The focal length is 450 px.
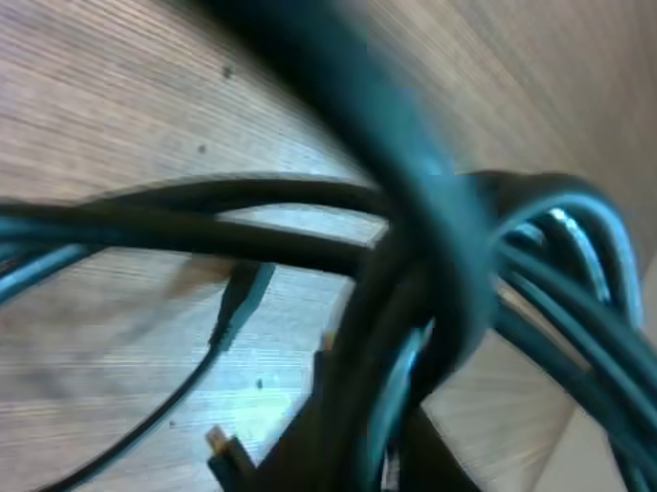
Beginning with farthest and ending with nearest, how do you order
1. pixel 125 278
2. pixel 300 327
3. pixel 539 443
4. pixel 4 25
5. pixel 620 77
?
pixel 539 443, pixel 620 77, pixel 300 327, pixel 125 278, pixel 4 25

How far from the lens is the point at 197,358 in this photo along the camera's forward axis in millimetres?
221

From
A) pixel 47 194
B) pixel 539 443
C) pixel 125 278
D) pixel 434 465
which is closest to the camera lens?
pixel 434 465

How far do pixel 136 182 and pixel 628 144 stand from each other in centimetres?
48.5

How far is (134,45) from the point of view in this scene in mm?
157

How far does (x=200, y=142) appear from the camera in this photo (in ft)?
0.600

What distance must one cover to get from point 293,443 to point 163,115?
0.142m

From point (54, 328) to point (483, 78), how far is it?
26.0 centimetres

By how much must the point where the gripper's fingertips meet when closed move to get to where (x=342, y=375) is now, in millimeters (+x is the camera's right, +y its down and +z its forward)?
(-5, -9, -10)

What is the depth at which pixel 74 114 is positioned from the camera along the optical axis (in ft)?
0.507

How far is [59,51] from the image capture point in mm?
146

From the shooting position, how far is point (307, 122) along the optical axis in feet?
0.672

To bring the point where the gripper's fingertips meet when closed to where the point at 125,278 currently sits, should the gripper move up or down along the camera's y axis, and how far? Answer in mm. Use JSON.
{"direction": "up", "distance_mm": 21}

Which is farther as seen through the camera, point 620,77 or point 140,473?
point 620,77

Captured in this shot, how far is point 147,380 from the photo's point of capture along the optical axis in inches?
8.22

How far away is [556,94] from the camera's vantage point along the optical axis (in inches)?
12.80

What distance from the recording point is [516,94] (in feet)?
0.970

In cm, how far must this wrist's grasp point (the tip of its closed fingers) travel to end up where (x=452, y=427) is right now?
38.9

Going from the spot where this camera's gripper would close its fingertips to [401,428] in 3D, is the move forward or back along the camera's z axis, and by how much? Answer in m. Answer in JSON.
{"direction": "back", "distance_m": 0.022}

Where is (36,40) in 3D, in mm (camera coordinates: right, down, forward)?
(-88, -63, 142)

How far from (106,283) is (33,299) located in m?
0.024

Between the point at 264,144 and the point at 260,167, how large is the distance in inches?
0.41

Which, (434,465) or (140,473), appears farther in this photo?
(140,473)

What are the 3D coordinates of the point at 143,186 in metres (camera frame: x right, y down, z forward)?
(-0.070, -0.023, 0.176)

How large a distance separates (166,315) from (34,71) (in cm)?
10.4

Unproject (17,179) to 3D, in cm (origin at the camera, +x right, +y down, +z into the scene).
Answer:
(-10.1, -2.2, 15.2)

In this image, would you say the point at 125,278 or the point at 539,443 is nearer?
the point at 125,278
